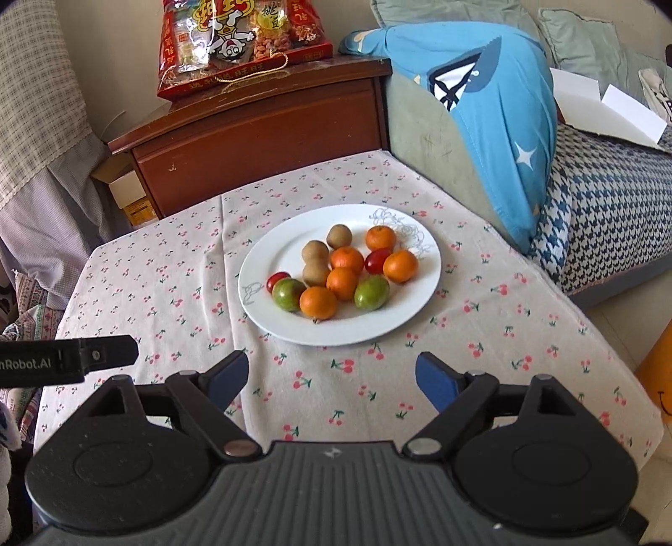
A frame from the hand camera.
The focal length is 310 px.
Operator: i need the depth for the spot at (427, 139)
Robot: Somewhere near 38.3 centimeters.
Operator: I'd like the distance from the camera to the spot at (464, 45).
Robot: Roughly 22.3 centimeters from the viewpoint.
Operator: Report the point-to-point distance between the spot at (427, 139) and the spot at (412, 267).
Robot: That's roughly 22.5 centimeters.
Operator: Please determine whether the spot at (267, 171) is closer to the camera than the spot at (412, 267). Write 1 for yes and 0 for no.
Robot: 0
